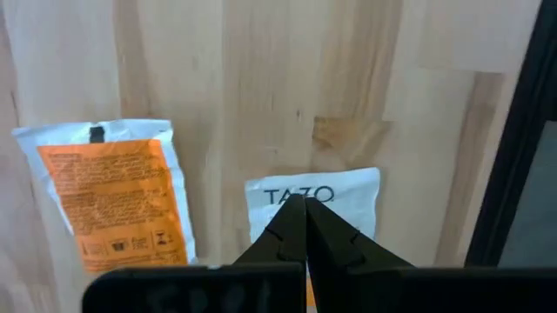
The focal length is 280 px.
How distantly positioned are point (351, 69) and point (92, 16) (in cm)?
11.8

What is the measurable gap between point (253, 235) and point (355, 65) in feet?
0.341

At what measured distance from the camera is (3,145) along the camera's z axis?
132 mm

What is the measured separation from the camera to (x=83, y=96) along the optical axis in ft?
0.423

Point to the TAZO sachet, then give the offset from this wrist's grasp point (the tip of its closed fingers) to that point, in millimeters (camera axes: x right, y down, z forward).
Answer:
(349, 193), offset (27, 0, 44)

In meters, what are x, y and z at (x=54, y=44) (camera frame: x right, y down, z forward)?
(-0.099, -0.050, 0.122)

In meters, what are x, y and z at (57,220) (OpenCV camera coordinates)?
(-0.117, 0.032, 0.145)

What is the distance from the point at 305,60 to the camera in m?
0.133

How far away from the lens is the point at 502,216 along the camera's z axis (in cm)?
16.7

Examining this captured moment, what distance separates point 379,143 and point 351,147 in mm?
15

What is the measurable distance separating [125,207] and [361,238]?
123 mm

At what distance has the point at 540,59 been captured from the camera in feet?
0.465

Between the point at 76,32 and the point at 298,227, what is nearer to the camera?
the point at 298,227

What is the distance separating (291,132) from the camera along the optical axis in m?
0.143

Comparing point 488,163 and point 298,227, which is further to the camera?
point 488,163

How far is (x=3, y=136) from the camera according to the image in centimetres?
13.1

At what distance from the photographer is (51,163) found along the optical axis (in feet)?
0.432
